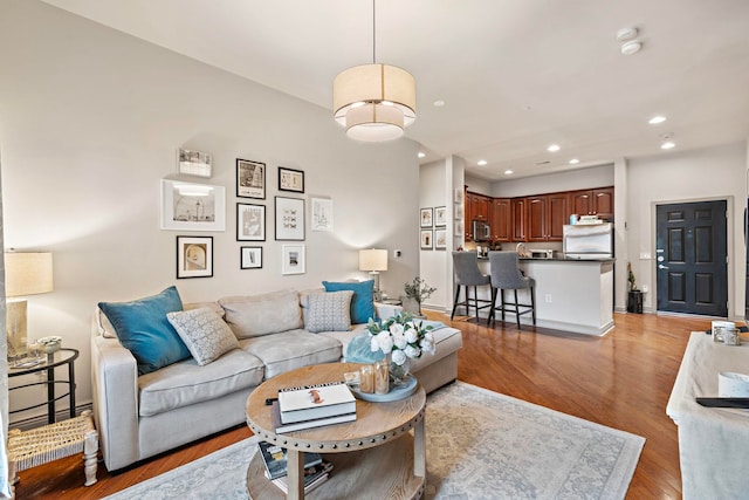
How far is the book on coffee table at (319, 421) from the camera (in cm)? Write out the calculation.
Endpoints: (271, 409), (355, 420)
Physical size ~ 35.2 cm
Size in pixels = sqrt((355 - 271)**2 + (420 - 409)**2) = 85 px
Focal length ~ 350 px
Depth = focal length * physical size / size in pixels = 350 * 35.2 / 85 = 144.9 cm
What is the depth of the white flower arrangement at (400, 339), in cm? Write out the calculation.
Endpoints: (370, 339), (434, 340)
Physical size ~ 30.6 cm
Size in pixels = sqrt((434 - 370)**2 + (340 - 339)**2) = 64 px
Depth = focal length * physical size / size in pixels = 350 * 30.6 / 64 = 167.3 cm
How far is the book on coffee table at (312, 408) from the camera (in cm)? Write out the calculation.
Endpoints: (278, 408), (354, 396)
Physical size ~ 33.0 cm
Size in pixels = sqrt((354 - 278)**2 + (408 - 396)**2) = 77 px
Depth = focal length * physical size / size in pixels = 350 * 33.0 / 77 = 150.0 cm
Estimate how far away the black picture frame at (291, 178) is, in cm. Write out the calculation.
Endpoints: (277, 180), (305, 180)
Physical size ~ 29.3 cm
Size in pixels = 305 - 277 = 28 px
Depth = focal length * physical size / size in pixels = 350 * 29.3 / 28 = 366.2 cm
